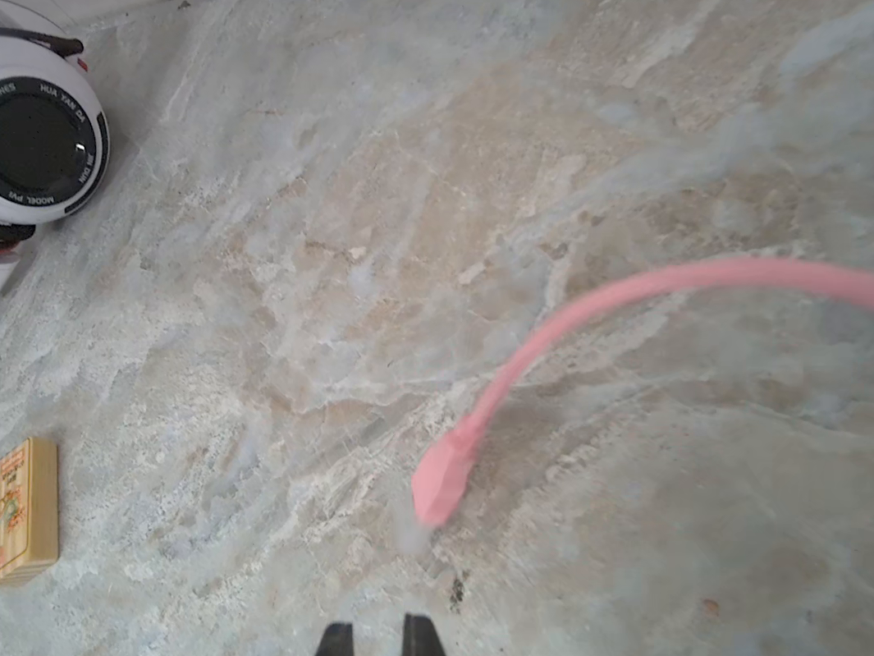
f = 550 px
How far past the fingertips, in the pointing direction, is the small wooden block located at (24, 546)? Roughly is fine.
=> That'd be 12 centimeters.
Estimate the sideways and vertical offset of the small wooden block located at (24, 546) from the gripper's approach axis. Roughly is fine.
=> It's 16 centimeters left and 10 centimeters down in the gripper's frame.
